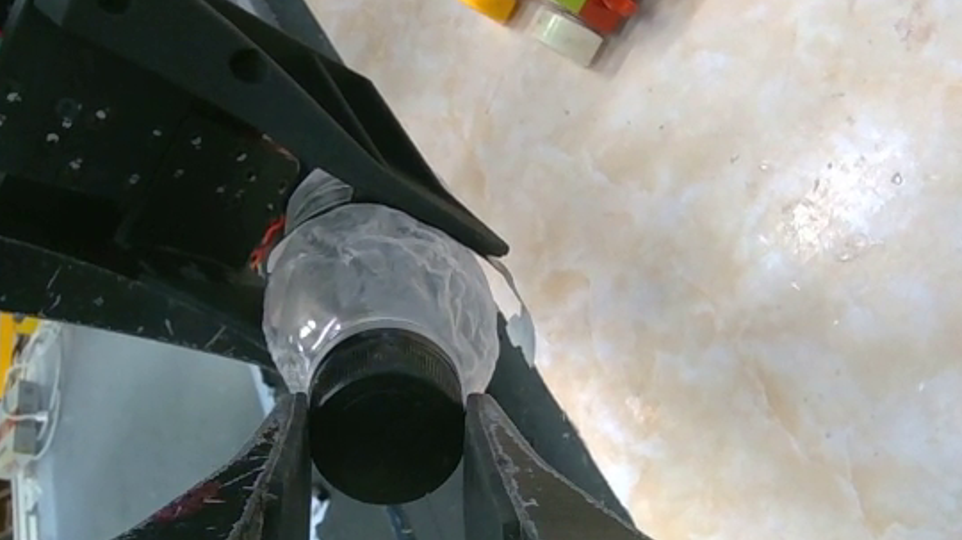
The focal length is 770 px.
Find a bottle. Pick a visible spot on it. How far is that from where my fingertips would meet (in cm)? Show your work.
Where the fingertips would meet: pixel (394, 409), depth ≈ 14.9 cm
Bottle: pixel (380, 310), depth ≈ 15.9 cm
Forward = object depth − fingertip depth = 15.9 − 14.9 = 1.0 cm
Right of the fingertips ≈ -0.3 cm
Down from the fingertips ≈ -1.9 cm
Total distance = √(forward² + right² + down²) = √(1.0² + (-0.3)² + (-1.9)²) = 2.2 cm
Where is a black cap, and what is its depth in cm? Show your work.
Location: (385, 385)
Edge pixels: (386, 328), (386, 503)
Span in pixels = 503 − 328 = 175 px
Actual span ≈ 3.2 cm
Depth = focal length × actual span ÷ span in pixels = 770 × 3.2 ÷ 175 = 14.1 cm
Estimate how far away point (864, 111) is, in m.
0.230
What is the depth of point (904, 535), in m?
0.201
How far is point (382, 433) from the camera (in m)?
0.135
